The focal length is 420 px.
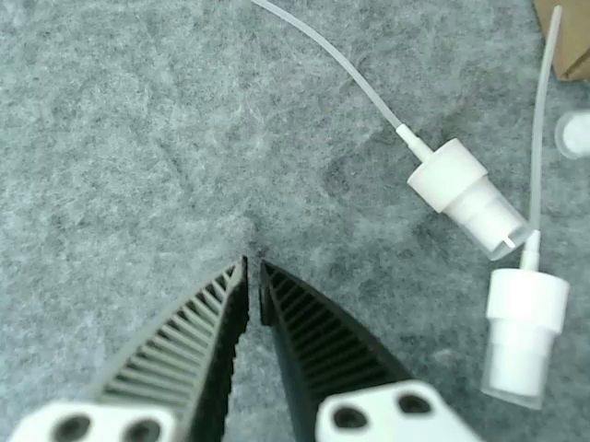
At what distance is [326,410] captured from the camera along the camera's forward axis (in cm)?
7.5

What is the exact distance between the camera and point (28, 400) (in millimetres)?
143

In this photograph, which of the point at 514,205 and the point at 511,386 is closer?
the point at 511,386

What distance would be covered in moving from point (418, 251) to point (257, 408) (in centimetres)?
7.6

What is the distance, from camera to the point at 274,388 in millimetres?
139

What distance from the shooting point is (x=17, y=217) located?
15.7cm

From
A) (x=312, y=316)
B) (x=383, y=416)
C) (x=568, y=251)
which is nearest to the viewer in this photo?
(x=383, y=416)

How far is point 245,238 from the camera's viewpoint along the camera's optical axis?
0.496ft

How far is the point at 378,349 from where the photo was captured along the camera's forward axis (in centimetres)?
9.4

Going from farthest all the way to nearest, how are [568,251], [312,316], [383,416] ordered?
[568,251]
[312,316]
[383,416]

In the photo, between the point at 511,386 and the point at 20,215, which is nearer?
the point at 511,386

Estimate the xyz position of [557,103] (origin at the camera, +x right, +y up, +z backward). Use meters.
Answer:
(0.101, 0.046, -0.159)

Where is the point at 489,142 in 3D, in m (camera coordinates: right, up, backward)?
(0.073, 0.031, -0.156)

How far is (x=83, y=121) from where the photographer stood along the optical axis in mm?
165

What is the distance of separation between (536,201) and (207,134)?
0.406 ft

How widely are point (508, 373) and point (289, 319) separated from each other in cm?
6.6

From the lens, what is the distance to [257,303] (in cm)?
14.3

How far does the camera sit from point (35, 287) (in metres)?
0.151

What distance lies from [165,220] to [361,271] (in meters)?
0.074

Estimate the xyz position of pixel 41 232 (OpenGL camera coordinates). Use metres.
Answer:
(-0.093, -0.003, -0.156)

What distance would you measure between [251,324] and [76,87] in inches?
4.66

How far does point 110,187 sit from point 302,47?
94 mm

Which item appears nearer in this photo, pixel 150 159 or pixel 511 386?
pixel 511 386
